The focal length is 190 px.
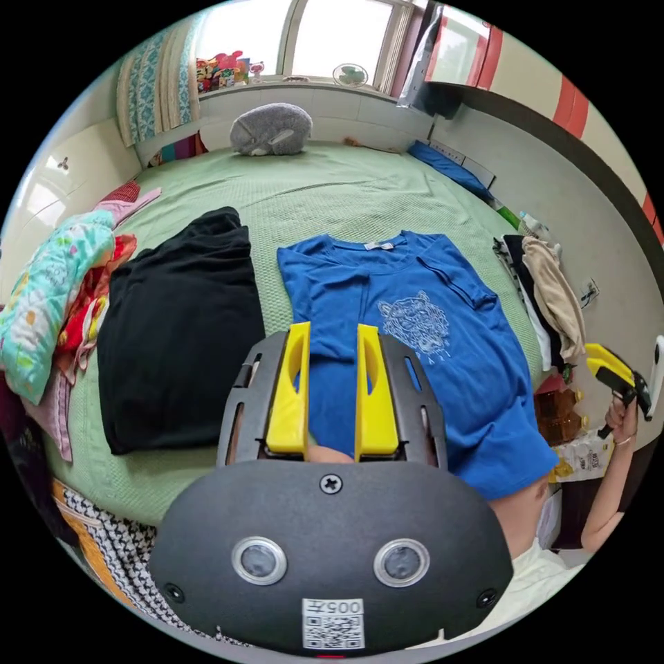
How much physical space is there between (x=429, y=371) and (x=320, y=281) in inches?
8.25

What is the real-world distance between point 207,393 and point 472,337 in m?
0.399

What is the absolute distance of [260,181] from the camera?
46.2cm

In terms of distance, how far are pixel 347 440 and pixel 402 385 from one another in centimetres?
16.2

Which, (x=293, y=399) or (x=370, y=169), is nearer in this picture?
(x=293, y=399)

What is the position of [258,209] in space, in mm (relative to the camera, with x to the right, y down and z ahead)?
(-174, -286, 367)

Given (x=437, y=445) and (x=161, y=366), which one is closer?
(x=437, y=445)

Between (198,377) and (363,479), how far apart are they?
0.205 metres

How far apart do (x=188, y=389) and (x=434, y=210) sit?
0.724 metres

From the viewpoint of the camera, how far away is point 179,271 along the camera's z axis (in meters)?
0.220

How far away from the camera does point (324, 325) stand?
26.6cm

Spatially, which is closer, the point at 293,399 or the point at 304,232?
the point at 293,399

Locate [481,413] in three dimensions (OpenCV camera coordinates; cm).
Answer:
(23.1, 12.1, 24.0)

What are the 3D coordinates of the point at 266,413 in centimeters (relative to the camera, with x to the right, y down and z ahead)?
(-2.7, 3.0, 7.0)

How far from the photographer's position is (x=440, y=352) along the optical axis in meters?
0.270

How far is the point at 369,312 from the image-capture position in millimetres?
287

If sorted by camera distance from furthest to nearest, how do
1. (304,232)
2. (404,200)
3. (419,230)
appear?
(404,200) → (419,230) → (304,232)

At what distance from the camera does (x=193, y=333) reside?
19.2cm

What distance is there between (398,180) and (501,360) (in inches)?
29.51

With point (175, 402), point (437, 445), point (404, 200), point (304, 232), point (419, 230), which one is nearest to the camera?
point (437, 445)

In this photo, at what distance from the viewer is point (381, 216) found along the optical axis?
1.341ft

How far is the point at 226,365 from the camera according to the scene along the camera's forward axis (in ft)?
0.640

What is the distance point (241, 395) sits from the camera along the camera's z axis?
0.076 m
